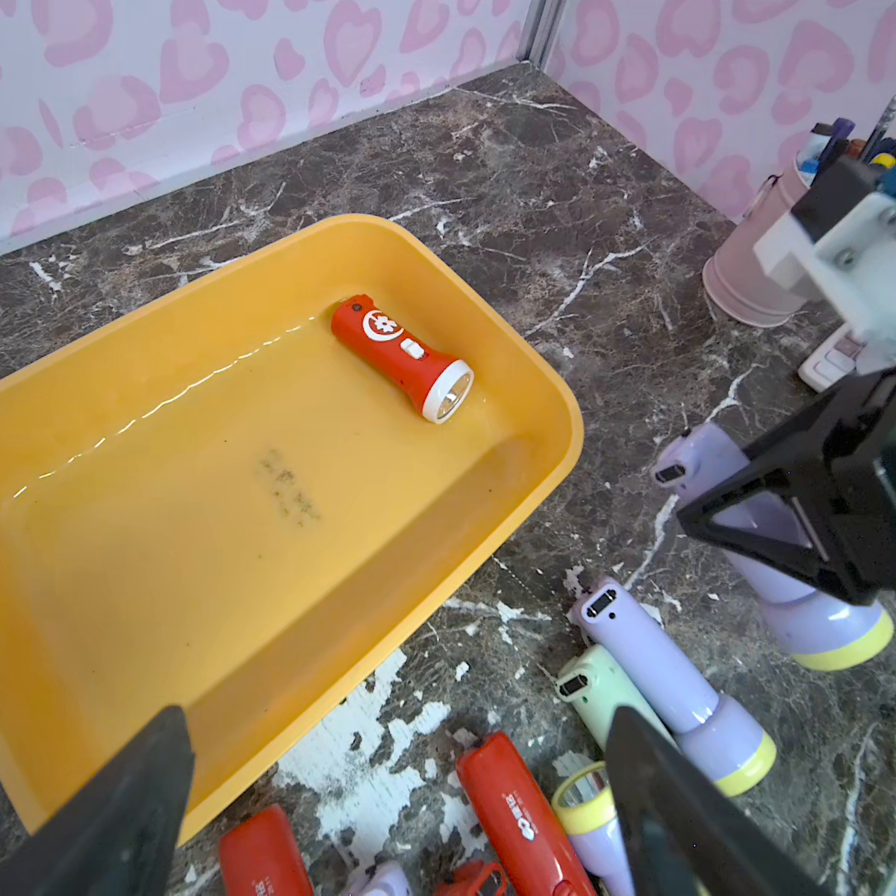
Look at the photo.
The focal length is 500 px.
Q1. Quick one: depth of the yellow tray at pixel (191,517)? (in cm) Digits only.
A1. 33.4

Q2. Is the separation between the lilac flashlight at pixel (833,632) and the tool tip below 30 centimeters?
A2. yes

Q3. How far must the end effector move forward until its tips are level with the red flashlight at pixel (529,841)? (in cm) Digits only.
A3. 7.6

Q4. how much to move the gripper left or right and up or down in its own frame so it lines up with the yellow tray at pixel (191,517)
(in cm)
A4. left: 13.7, then down: 10.4

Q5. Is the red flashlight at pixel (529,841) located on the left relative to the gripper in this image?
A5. no

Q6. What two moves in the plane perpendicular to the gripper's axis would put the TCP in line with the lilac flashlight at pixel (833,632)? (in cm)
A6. right: 20.1, then down: 8.9

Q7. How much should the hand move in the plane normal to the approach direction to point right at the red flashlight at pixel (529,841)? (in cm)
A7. right: 6.5, then down: 18.9

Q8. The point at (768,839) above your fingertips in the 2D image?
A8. no

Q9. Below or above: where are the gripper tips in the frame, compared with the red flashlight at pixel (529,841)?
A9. above

